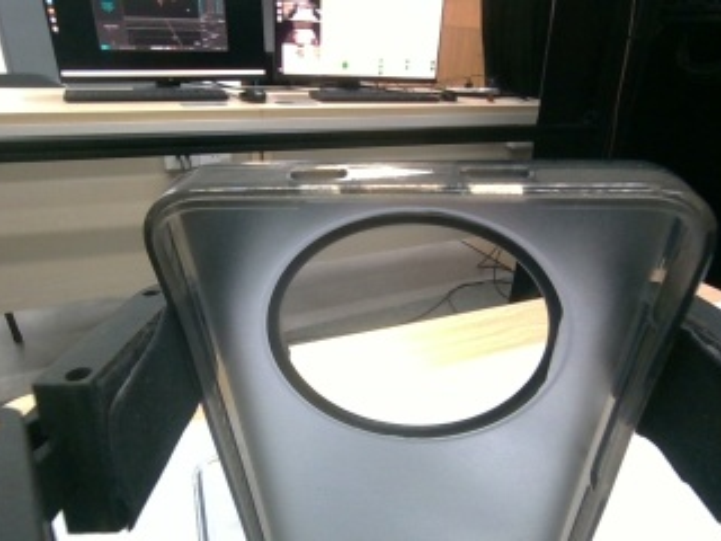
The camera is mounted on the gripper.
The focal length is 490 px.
Prompt: Pixel (458, 118) vs pixel (174, 206), which is nearer the lens?
Response: Pixel (174, 206).

Prompt: what is distance between the smoky translucent phone case @ (420, 449) and pixel (73, 456)
Answer in inches.
Response: 2.2 inches.

Prompt: For this image, determine the depth of pixel (107, 34). Answer in inches.
Response: 54.9 inches.

Prompt: Based on this photo, what's the distance between pixel (116, 287) and pixel (107, 34) in inches?
Response: 28.7 inches.

Prompt: how far away is pixel (458, 118) from pixel (174, 206)
Answer in inches.
Response: 65.0 inches.

Prompt: Please tell me the depth of the smoky translucent phone case @ (420, 449) as seen from the camera. Answer in inches.
Response: 3.5 inches.

